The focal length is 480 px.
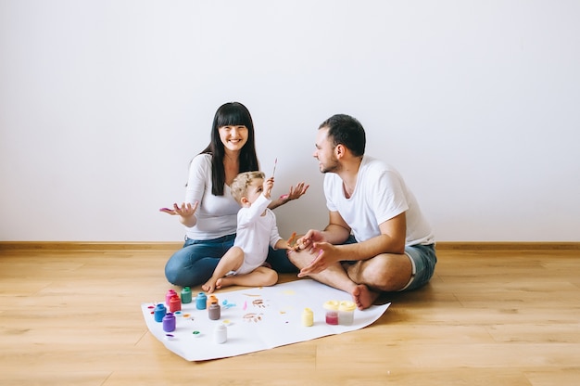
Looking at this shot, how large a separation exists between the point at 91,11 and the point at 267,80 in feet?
3.24

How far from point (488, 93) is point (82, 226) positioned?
2329mm

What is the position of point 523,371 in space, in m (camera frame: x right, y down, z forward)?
(0.64, 0.49, 1.32)

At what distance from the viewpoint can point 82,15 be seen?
2.50 metres

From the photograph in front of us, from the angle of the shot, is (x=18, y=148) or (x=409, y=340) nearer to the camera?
(x=409, y=340)

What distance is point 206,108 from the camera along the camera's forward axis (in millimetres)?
2547

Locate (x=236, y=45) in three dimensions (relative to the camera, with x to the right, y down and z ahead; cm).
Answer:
(-28, -77, 250)

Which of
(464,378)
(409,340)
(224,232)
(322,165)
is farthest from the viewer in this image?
(224,232)

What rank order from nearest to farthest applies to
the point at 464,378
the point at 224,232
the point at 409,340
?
the point at 464,378
the point at 409,340
the point at 224,232

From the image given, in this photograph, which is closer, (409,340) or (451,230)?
(409,340)

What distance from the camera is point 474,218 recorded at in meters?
2.63

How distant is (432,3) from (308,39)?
0.66m

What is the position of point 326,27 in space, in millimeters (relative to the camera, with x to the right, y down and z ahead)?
(190, -858, 2477)

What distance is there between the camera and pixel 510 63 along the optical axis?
2506mm

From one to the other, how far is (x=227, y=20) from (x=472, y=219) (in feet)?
5.55

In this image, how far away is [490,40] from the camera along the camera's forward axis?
8.16ft

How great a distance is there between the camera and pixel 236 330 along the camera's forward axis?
1595 mm

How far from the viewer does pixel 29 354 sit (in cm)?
143

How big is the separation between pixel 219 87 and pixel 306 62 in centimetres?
48

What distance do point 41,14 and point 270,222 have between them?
5.41 ft

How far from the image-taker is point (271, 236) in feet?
7.36

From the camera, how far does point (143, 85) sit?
100 inches
